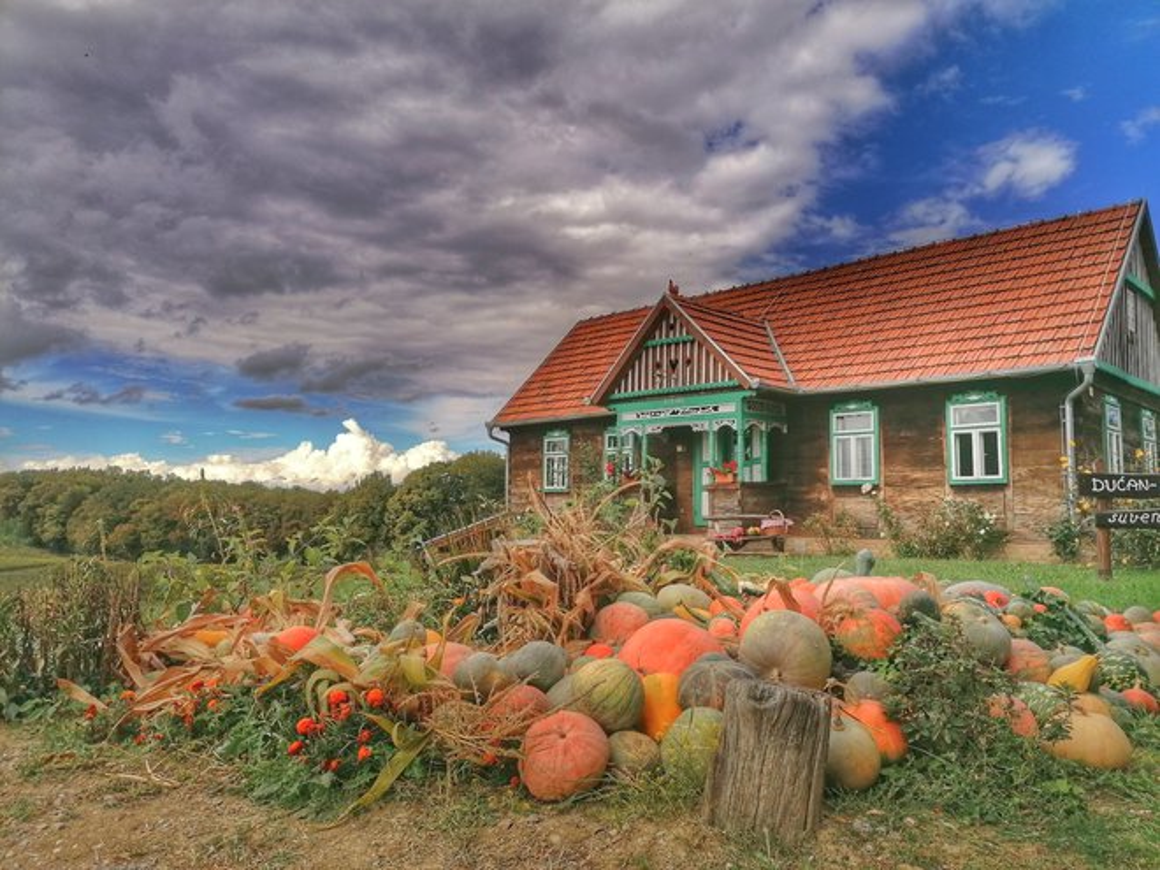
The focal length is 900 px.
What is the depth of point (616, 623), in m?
5.125
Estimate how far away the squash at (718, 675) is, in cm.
407.4
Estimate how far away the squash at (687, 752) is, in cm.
380.1
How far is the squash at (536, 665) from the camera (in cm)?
433.6
